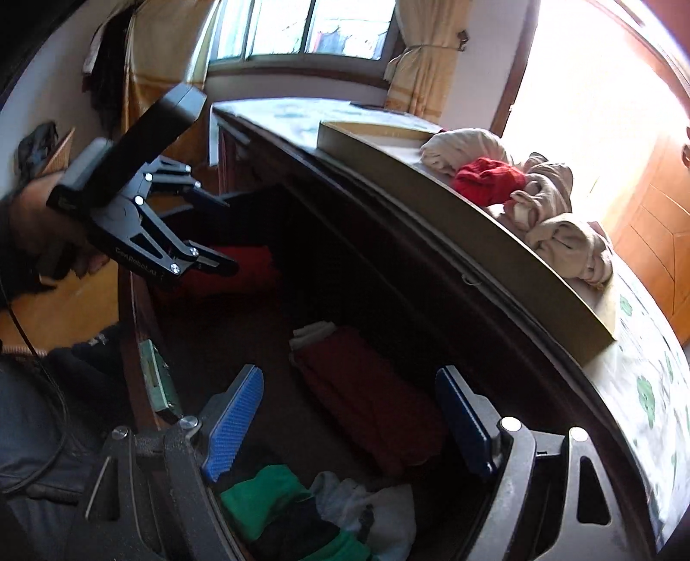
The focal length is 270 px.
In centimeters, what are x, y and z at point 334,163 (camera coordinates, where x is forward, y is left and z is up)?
(18.7, 1.1, 10.4)

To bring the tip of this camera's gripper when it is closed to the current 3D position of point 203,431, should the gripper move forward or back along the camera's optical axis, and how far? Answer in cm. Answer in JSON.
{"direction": "back", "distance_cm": 6.7}

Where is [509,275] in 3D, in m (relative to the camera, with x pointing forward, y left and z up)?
(0.119, -0.083, 0.011)

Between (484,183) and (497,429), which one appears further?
(484,183)

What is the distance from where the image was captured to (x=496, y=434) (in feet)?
0.21

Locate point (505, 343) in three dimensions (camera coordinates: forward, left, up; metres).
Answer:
(0.105, -0.072, -0.021)

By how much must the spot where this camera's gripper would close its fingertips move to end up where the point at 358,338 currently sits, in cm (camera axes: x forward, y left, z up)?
(7.5, -0.7, 0.4)

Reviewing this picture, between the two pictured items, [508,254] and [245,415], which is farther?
[508,254]

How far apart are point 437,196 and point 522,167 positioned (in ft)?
0.60

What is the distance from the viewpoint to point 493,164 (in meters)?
0.18

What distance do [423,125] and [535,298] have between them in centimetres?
58.3

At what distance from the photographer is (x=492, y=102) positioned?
773 millimetres

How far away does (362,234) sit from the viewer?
16.5cm

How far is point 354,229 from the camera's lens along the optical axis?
17.0 centimetres

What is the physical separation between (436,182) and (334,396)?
15.4cm

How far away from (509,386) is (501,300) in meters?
0.04

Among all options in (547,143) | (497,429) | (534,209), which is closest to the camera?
(497,429)

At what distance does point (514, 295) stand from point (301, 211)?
7.05 inches

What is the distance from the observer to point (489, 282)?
0.12 m

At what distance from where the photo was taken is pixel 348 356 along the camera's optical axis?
0.20m

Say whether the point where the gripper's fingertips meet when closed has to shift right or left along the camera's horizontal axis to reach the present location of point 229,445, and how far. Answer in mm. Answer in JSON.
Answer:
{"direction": "left", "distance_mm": 39}

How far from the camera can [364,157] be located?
172 millimetres

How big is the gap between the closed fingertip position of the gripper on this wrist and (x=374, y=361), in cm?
6.4

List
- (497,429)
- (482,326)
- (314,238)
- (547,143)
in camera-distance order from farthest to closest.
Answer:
(547,143) → (314,238) → (482,326) → (497,429)

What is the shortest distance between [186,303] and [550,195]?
326 millimetres

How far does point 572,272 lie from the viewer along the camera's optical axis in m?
0.13
